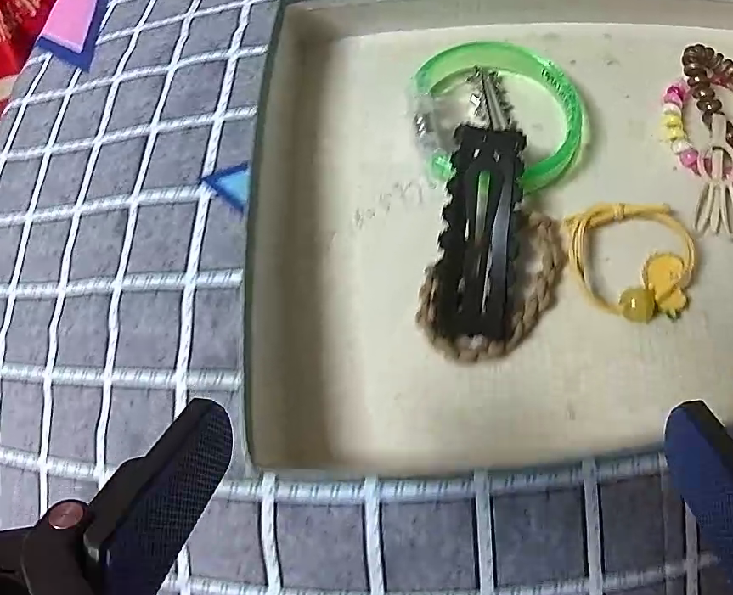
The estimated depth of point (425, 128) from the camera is 0.20 meters.
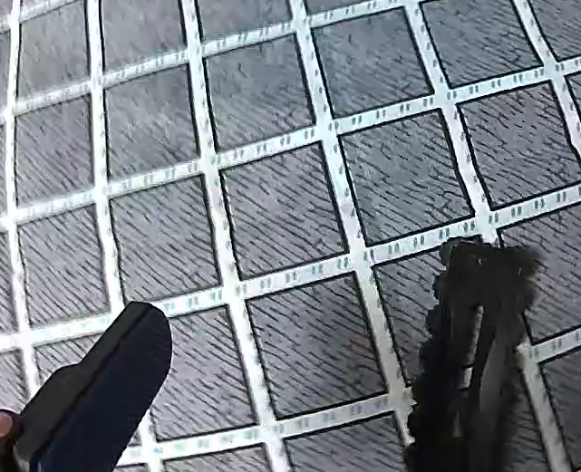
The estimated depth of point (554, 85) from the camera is 0.16 meters.
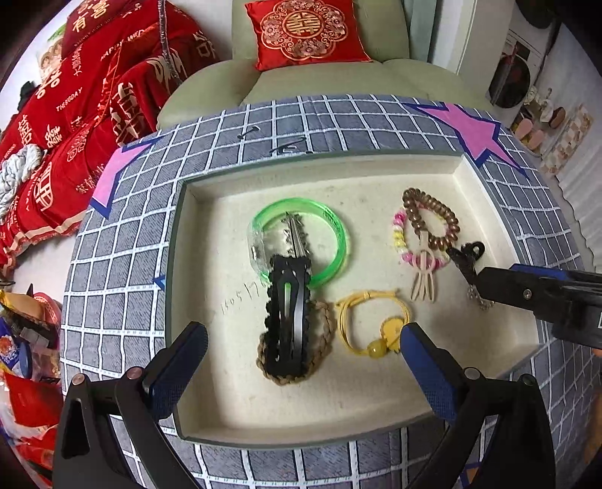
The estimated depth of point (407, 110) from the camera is 0.27 meters.
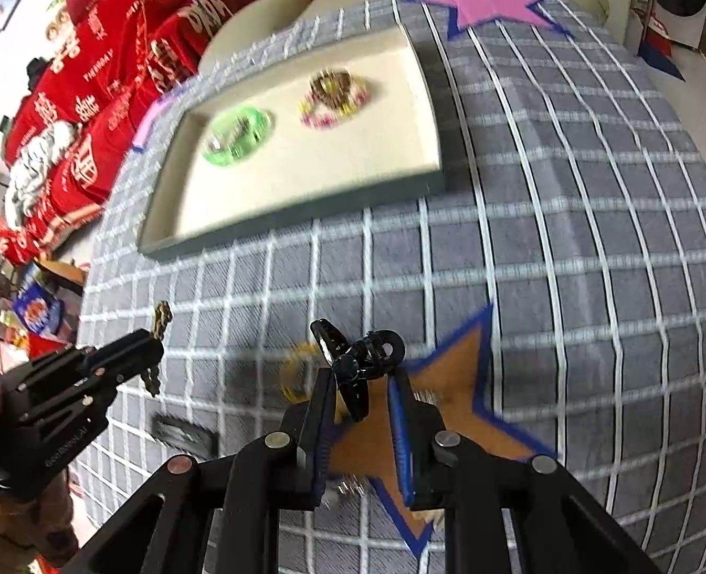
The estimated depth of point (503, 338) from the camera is 0.17 meters.
